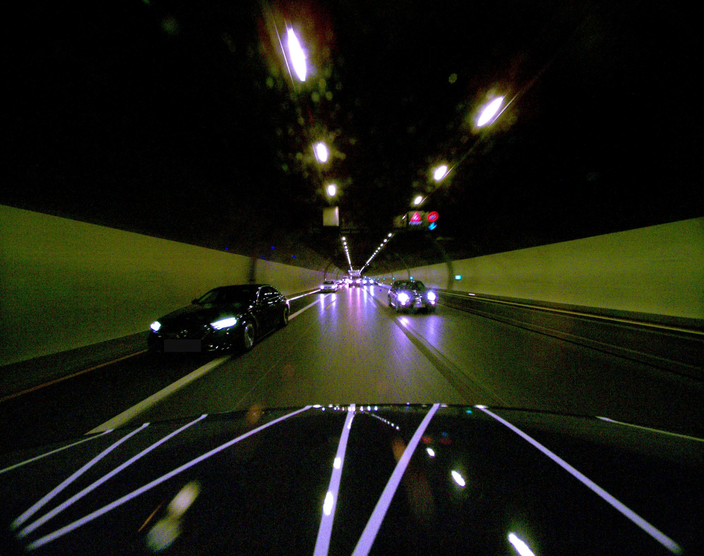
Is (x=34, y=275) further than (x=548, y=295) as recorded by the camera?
No

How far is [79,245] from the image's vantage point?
5.99 m

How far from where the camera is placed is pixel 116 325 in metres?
6.75

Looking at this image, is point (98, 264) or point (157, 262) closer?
point (98, 264)

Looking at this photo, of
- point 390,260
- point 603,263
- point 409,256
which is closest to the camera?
point 603,263

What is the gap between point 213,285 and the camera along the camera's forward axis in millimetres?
11631

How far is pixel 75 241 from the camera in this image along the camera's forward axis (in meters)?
5.87

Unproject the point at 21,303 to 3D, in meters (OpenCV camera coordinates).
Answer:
(-6.67, 0.47, 4.97)

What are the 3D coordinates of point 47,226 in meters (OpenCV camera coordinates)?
(-6.55, -1.17, 5.29)

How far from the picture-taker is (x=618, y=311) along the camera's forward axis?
928 centimetres

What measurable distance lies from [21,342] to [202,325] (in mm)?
3522

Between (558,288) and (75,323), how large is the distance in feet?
58.8

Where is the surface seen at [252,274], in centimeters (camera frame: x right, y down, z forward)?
(-646, -41, 1587)

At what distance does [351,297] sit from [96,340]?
15.6 meters

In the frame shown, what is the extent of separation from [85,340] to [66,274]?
1604 mm

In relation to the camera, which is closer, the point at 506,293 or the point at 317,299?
the point at 506,293

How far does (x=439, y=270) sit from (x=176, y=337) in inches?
1117

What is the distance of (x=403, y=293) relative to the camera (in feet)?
41.1

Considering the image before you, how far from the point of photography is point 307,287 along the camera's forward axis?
3350 cm

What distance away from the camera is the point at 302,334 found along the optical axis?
763cm

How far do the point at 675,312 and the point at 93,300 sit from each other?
1671 cm

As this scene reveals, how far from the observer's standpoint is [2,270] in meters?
4.73

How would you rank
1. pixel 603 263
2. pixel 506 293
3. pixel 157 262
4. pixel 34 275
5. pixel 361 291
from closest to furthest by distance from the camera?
1. pixel 34 275
2. pixel 157 262
3. pixel 603 263
4. pixel 506 293
5. pixel 361 291
